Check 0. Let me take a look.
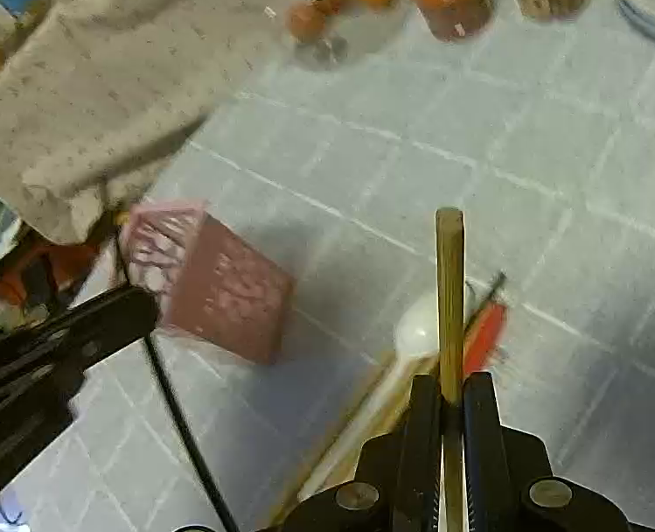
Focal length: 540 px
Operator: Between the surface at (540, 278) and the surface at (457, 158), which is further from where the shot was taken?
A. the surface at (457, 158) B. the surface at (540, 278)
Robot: A
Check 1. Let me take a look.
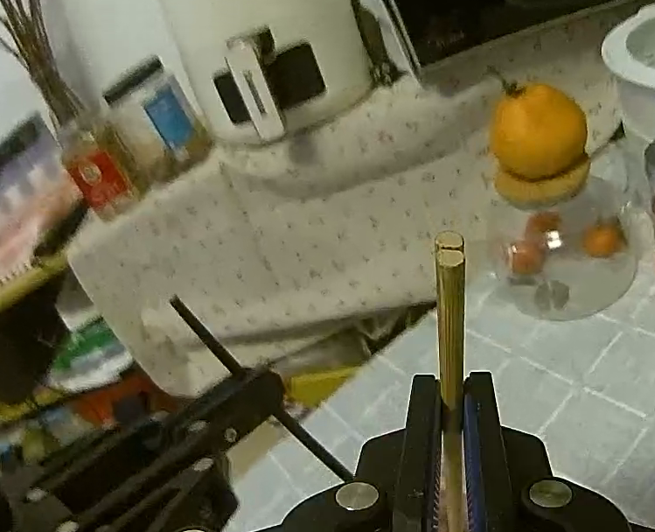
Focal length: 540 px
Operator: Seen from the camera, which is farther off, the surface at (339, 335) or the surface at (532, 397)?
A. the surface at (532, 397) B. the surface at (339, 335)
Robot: B
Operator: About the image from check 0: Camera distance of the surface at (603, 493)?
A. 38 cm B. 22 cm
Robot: B
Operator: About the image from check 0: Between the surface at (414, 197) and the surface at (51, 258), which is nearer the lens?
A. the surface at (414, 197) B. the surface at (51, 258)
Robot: A
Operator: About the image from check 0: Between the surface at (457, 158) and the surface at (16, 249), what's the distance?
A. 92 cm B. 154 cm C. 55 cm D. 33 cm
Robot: A
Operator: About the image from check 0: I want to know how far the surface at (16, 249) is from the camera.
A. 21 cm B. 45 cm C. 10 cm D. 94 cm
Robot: D
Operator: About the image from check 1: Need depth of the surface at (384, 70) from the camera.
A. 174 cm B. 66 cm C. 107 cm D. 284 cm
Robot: B
